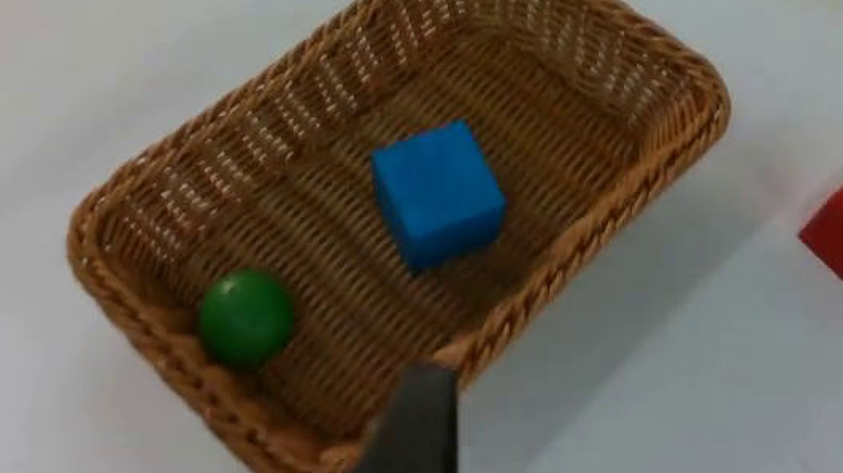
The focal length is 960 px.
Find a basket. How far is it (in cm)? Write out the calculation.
Pixel: (635, 175)
Edge pixels: (165, 380), (626, 6)
Apparent span = √((626 − 165)² + (380 − 6)²) = 594 px
Actual span ≈ 29.7 cm
Distance from the camera = focal length × actual span ÷ apparent span = 960 × 29.7 ÷ 594 = 48.0 cm
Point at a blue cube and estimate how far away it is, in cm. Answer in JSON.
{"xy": [438, 191], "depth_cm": 48.1}
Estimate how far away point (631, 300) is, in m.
0.517
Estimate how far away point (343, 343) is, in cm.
49.7
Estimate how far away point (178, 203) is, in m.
0.500
